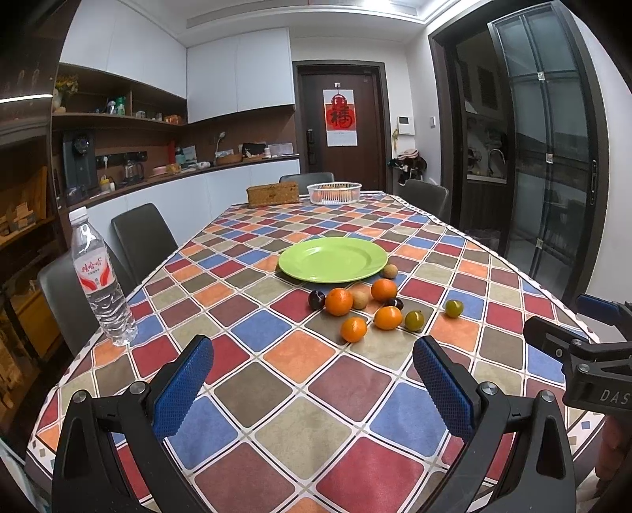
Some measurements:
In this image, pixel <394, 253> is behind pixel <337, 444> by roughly 36.6 centimeters.
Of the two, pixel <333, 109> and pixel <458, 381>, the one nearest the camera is pixel <458, 381>.
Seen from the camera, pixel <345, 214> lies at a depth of 87.9 centimeters.
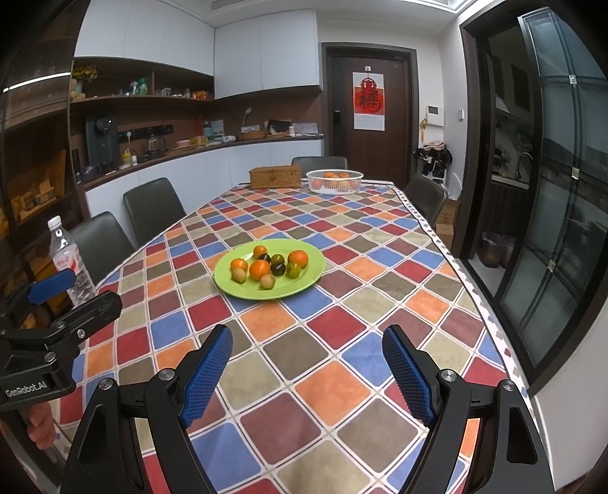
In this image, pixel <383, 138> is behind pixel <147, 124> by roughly 85.7 centimeters.
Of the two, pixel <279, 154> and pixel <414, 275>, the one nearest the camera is pixel <414, 275>.
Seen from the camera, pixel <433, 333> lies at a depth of 30.7 centimeters.
